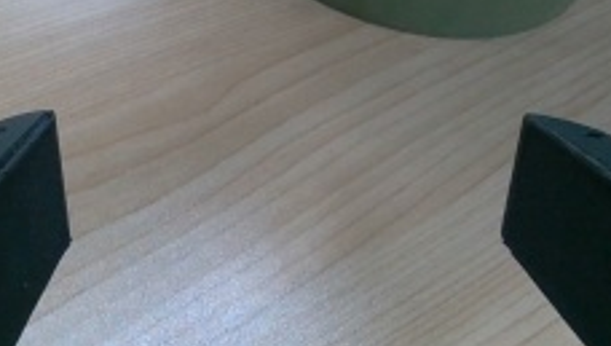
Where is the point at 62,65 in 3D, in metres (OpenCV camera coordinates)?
(-0.084, -0.037, 0.193)

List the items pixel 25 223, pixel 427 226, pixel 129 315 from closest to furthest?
pixel 25 223
pixel 129 315
pixel 427 226

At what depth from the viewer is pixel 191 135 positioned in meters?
0.185

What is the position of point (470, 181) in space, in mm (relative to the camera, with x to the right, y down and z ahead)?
(52, 3, 192)

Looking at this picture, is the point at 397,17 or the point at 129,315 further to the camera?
the point at 397,17

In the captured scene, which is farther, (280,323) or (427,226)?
(427,226)

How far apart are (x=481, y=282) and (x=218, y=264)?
0.075 meters

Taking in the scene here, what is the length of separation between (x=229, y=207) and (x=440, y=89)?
0.091 meters

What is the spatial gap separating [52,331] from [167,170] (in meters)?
0.057

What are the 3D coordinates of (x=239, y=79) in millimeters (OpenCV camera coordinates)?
(-23, -33, 202)

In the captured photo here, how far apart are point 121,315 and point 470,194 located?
0.112 m

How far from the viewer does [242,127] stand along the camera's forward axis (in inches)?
7.48

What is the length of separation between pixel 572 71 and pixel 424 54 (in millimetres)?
57

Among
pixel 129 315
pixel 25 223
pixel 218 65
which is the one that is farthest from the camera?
pixel 218 65

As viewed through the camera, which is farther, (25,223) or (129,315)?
(129,315)

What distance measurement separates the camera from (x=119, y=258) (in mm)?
158

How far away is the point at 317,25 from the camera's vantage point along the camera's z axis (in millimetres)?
223

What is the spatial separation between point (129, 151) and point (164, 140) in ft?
0.038

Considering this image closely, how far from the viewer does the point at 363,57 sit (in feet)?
0.711

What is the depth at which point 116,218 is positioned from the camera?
0.165 m

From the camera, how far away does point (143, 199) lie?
0.170 metres

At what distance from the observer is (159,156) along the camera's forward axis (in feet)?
0.587

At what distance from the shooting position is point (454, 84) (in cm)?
21.6
